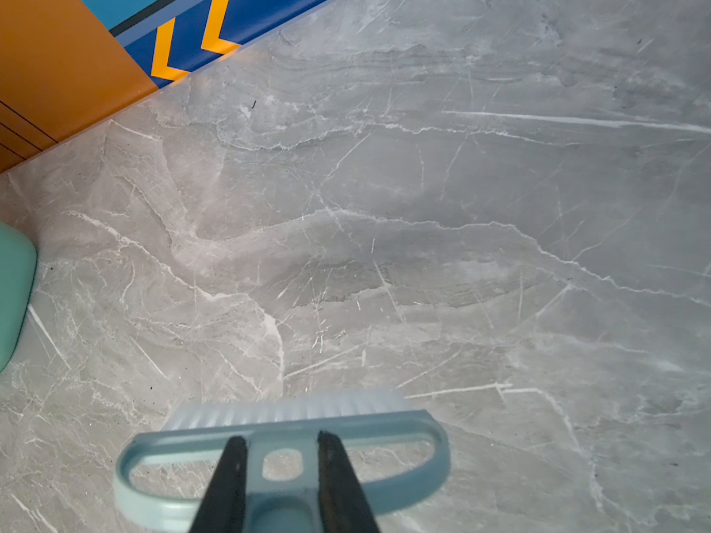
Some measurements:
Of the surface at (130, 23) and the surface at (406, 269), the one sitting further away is the surface at (130, 23).
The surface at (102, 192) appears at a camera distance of 43.6 cm.
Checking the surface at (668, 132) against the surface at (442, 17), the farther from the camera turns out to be the surface at (442, 17).
